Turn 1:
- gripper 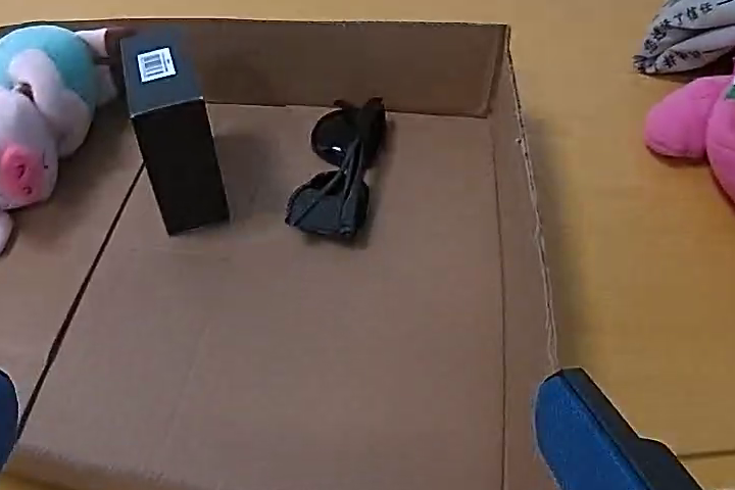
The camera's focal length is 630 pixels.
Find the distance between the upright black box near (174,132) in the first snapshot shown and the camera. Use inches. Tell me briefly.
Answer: Roughly 14.0 inches from the viewpoint.
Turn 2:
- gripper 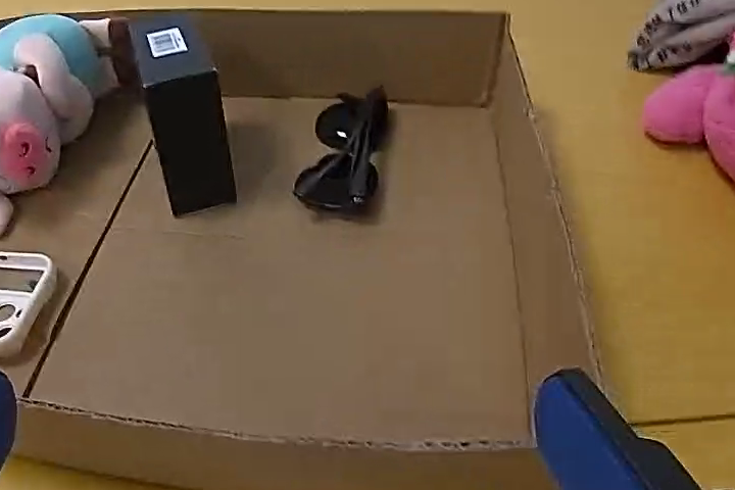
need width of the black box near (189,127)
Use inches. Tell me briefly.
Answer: It's about 1.7 inches across.
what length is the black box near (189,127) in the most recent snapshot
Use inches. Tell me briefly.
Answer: It's about 5.3 inches long.
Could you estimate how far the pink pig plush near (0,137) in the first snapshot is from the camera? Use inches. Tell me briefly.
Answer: The pink pig plush near (0,137) in the first snapshot sits about 14.9 inches away.
